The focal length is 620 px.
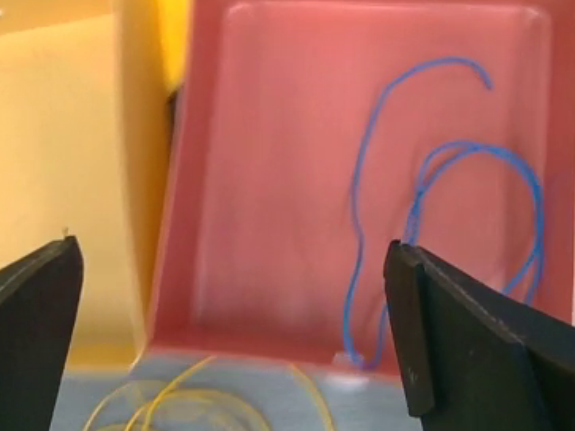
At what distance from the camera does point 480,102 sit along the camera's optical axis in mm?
331

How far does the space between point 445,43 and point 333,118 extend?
0.072m

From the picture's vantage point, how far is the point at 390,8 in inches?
13.29

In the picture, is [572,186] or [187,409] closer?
[572,186]

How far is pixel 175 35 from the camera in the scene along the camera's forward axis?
1.111ft

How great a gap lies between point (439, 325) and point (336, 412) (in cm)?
22.8

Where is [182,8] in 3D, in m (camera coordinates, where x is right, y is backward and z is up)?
(-0.058, -0.335, 0.114)

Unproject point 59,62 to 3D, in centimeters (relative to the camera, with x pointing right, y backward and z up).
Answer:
(-13.7, -35.9, 9.1)

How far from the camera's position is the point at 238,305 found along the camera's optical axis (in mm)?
343

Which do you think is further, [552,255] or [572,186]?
[552,255]

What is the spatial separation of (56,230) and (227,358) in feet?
0.474

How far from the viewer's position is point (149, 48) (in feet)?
1.058

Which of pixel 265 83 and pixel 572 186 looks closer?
pixel 572 186

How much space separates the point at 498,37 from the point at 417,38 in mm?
41

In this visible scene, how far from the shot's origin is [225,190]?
34.6cm

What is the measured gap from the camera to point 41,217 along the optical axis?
35.9 cm

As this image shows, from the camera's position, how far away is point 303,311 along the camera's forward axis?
33.8cm

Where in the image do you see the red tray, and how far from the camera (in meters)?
(276,170), 0.344 meters
